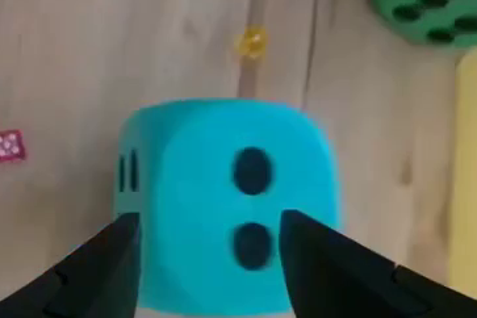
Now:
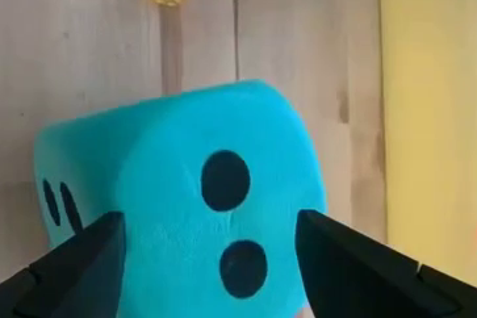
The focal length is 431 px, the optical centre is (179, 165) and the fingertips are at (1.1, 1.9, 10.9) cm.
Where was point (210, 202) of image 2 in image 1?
[234, 184]
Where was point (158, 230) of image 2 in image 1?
[188, 195]
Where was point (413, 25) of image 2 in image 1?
out of view
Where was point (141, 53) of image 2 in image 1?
[220, 89]
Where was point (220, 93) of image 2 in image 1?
[258, 105]
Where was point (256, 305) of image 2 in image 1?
[260, 280]
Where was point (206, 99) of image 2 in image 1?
[246, 106]
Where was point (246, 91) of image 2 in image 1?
[286, 112]
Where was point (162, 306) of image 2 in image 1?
[181, 256]
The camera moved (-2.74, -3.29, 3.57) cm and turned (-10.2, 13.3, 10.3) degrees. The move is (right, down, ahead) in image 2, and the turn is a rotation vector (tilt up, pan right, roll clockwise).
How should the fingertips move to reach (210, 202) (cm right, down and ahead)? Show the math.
In image 1: (234, 184)
Lens distortion: small
With the camera's turn undone = (234, 184) rotated by (10.2, -13.3, -10.3) degrees = (129, 106)
Disparity in y = 106 - 202 = -96 px
Pixels from centre = 106 - 165 = -59 px
Depth = (focal length * move down - pixels from centre * move ahead) / disparity = (431 * (-3.29) - (-59) * 3.57) / (-96) = (-1417.99 - (-210.63)) / (-96) = -1207.36 / (-96) = 12.6 cm
Right of the camera = (x - centre x) * depth / focal length = (210 - 179) * 12.6 / 431 = 0.9 cm
Down from the camera = (y - centre y) * depth / focal length = (202 - 165) * 12.6 / 431 = 1.1 cm
From the fingertips = (right, down, depth) - fingertips = (0.9, 1.1, 12.6) - (1.1, 1.9, 10.9) = (-0.2, -0.8, 1.7) cm
Between the fingers? no
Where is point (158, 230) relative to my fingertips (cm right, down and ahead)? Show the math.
In image 1: (188, 195)
Lens distortion: small
With the camera's turn undone = (188, 195) rotated by (10.2, -13.3, -10.3) degrees = (85, 125)
Disparity in y = 125 - 230 = -105 px
Pixels from centre = 125 - 165 = -40 px
Depth = (focal length * move down - pixels from centre * move ahead) / disparity = (431 * (-3.29) - (-40) * 3.57) / (-105) = (-1417.99 - (-142.8)) / (-105) = -1275.19 / (-105) = 12.1 cm
Right of the camera = (x - centre x) * depth / focal length = (158 - 179) * 12.1 / 431 = -0.6 cm
Down from the camera = (y - centre y) * depth / focal length = (230 - 165) * 12.1 / 431 = 1.8 cm
From the fingertips = (right, down, depth) - fingertips = (-0.6, 1.8, 12.1) - (1.1, 1.9, 10.9) = (-1.7, -0.1, 1.2) cm
Between the fingers? maybe
